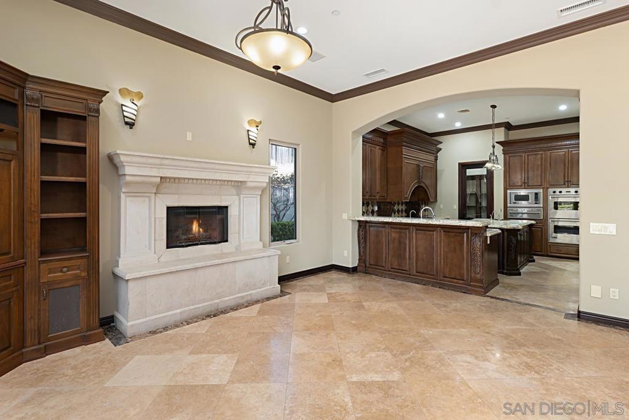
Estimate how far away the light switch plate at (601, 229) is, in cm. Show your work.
Edge pixels: (589, 228), (616, 229)
Actual size ~ 30.6 cm
Size in pixels = sqrt((616 - 589)**2 + (229 - 228)**2) = 27 px
Focal length ~ 300 px
Distance = focal length * actual size / size in pixels = 300 * 30.6 / 27 = 340.0 cm
